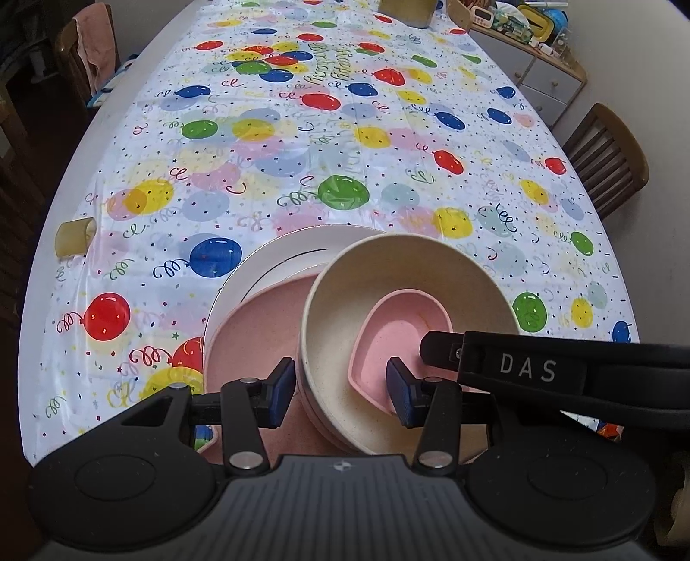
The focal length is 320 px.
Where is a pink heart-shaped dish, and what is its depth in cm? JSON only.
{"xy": [401, 332], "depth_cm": 17.1}
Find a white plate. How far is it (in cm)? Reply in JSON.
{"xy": [276, 255], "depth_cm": 24.0}
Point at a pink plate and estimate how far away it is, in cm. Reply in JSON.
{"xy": [255, 332], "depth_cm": 20.1}
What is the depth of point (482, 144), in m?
0.398
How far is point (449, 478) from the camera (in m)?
0.055
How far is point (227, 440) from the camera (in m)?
0.066
